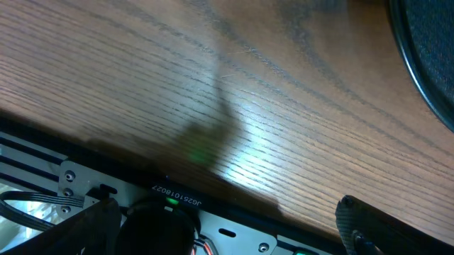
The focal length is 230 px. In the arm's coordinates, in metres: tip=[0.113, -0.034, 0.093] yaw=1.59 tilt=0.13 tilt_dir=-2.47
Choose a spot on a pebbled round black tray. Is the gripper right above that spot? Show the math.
Pebbled round black tray: pixel (421, 18)
Where the gripper would land: (237, 124)
Offset right in the image ≈ 0.121 m
Offset up in the image ≈ 0.083 m
Image right, in the arm's axes = (cos(yaw), sin(yaw)) = (cos(1.59), sin(1.59)) = (-0.019, 1.000)
Image up, in the arm's axes = (-sin(yaw), cos(yaw)) = (-1.000, -0.019)
Move = offset right × image right + offset up × image up = 0.121 × (-0.019, 1.000) + 0.083 × (-1.000, -0.019) = (-0.085, 0.119) m
New position = tip + move = (0.113, -0.034) + (-0.085, 0.119) = (0.028, 0.085) m
Distance to move = √((-0.085)² + 0.119²) = 0.146 m
Lined up (within 0.02 m)? 0.146 ≥ 0.02, so no
